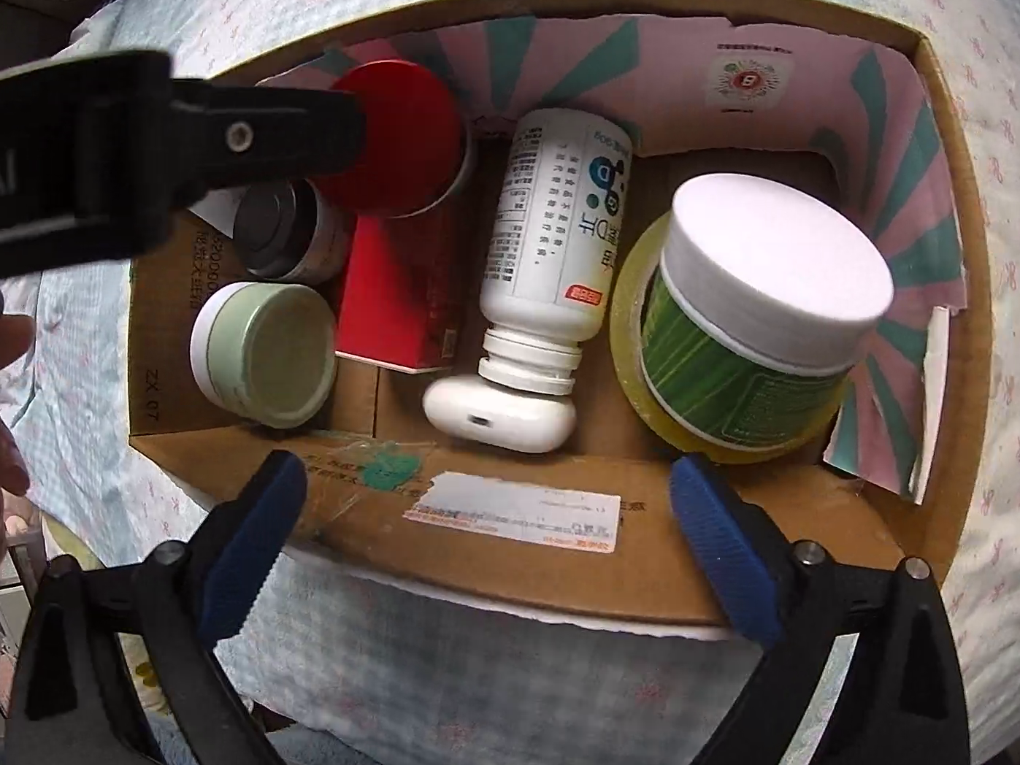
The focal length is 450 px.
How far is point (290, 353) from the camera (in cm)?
19.4
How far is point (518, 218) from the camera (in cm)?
15.5
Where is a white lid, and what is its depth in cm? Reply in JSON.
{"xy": [773, 272], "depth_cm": 8.6}
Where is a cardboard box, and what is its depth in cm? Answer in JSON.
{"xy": [651, 579], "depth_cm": 9.7}
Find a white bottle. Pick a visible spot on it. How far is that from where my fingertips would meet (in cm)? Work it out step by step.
Where the fingertips would meet: pixel (487, 455), depth ≈ 12.9 cm
White bottle: pixel (562, 200), depth ≈ 14.8 cm
Ahead = object depth - fingertip depth = 14.8 - 12.9 = 1.9 cm
Right of the fingertips ≈ 2.6 cm
Down from the fingertips ≈ -8.2 cm
Straight-line distance = √(ahead² + right² + down²) = √(1.9² + 2.6² + (-8.2)²) = 8.8 cm
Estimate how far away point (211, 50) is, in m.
0.304
